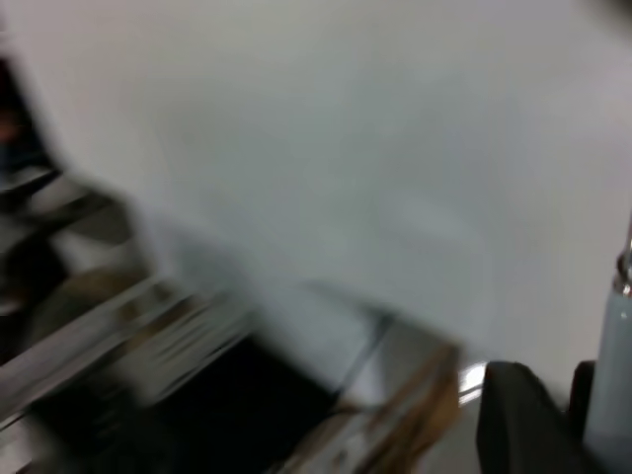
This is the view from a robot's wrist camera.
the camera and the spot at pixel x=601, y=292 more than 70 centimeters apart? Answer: Nope.
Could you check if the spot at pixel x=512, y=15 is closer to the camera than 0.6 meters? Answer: Yep.
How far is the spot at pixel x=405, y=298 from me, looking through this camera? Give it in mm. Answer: 453 millimeters.
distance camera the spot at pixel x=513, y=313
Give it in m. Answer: 0.385 meters.
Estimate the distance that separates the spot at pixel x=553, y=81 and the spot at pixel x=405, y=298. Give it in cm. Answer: 20.8 centimeters.
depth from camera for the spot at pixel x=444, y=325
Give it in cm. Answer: 43.8 centimeters.
